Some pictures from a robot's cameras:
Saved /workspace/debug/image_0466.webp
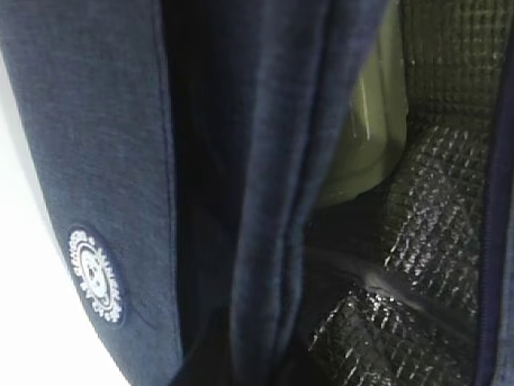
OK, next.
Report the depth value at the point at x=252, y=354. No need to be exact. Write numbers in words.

Four inches.

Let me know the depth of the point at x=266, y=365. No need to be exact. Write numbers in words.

Four inches.

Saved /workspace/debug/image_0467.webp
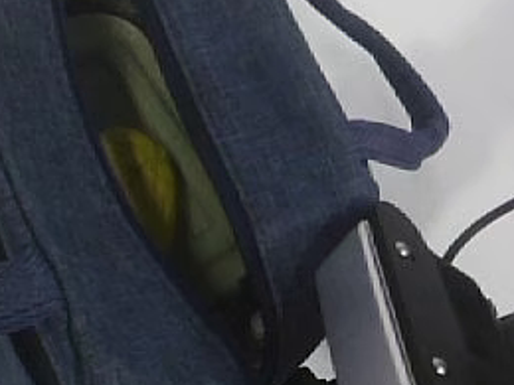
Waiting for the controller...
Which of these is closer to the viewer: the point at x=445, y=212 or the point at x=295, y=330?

The point at x=295, y=330.

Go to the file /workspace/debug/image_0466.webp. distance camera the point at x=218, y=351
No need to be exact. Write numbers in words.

Four inches.

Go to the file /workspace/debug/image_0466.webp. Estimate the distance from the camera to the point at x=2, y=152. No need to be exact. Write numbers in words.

Nine inches.

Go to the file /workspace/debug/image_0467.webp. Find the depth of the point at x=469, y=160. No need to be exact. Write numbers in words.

Twenty-two inches.

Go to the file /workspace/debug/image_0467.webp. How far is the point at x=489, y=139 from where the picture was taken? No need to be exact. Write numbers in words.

Twenty-three inches.

